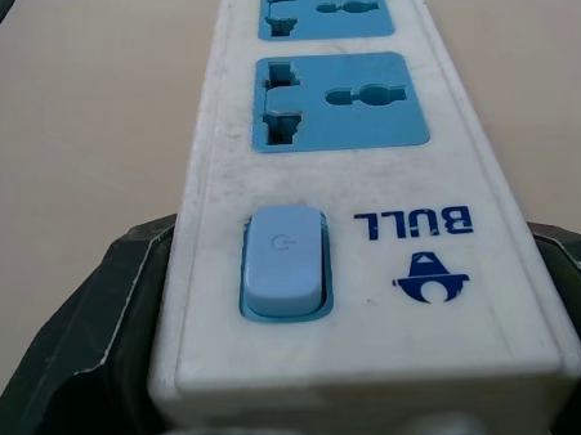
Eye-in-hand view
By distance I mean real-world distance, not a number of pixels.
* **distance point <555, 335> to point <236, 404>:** 4.1 centimeters
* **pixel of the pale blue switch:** <282, 261>
